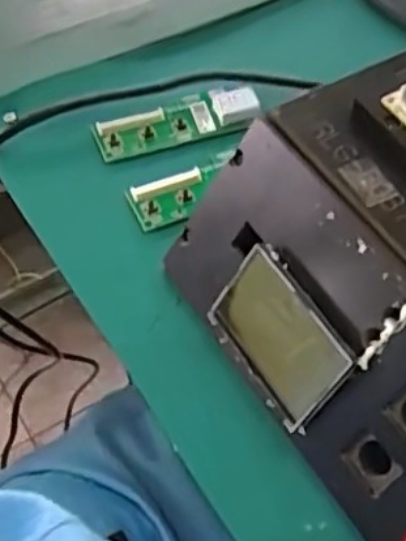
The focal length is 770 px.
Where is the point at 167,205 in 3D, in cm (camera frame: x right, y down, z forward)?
(-1.9, -3.6, 43.3)

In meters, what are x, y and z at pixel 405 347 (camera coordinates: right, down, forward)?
(0.084, 0.032, 0.313)

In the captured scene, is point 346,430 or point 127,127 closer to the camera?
point 346,430

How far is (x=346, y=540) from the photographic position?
0.334m

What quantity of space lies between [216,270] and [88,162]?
0.397 feet

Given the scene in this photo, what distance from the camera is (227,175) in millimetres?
382

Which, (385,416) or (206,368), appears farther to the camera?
(206,368)

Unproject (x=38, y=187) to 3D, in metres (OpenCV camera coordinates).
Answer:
(-0.092, -0.047, 0.446)

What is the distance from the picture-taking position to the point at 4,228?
1256 millimetres

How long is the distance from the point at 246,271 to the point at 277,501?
10.5 centimetres

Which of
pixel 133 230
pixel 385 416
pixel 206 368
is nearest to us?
pixel 385 416

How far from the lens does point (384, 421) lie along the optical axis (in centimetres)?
32.0

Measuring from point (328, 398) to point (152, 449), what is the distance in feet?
0.807

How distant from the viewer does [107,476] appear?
522 millimetres

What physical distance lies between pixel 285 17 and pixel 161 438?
309mm

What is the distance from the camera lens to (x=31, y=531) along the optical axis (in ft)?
0.938

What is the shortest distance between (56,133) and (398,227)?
0.225 meters

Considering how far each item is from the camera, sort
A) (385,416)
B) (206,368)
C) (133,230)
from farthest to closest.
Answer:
1. (133,230)
2. (206,368)
3. (385,416)

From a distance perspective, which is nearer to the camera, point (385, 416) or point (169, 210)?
point (385, 416)

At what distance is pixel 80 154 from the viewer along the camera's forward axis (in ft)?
1.509

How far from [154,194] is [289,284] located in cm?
12.8

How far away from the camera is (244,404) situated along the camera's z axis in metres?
0.363

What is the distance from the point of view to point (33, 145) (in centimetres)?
45.8
